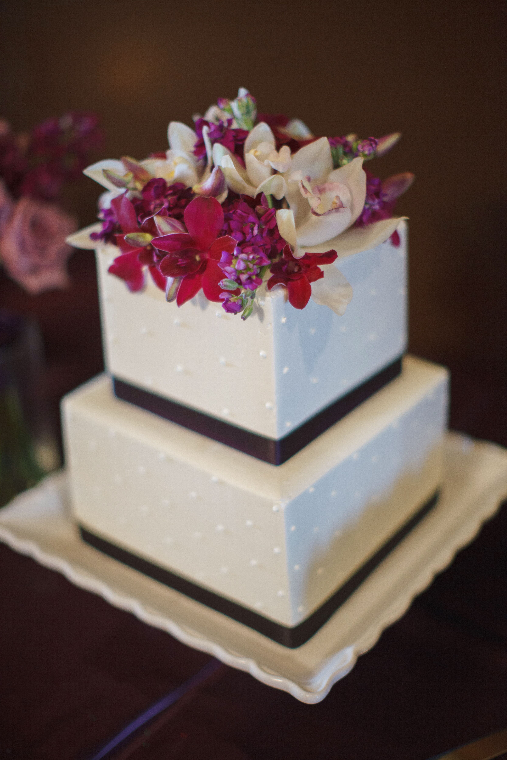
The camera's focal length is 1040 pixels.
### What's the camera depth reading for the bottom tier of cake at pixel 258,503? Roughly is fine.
about 0.69 meters

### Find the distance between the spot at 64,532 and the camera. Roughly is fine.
about 0.86 meters

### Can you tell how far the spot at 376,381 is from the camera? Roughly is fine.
about 0.78 meters

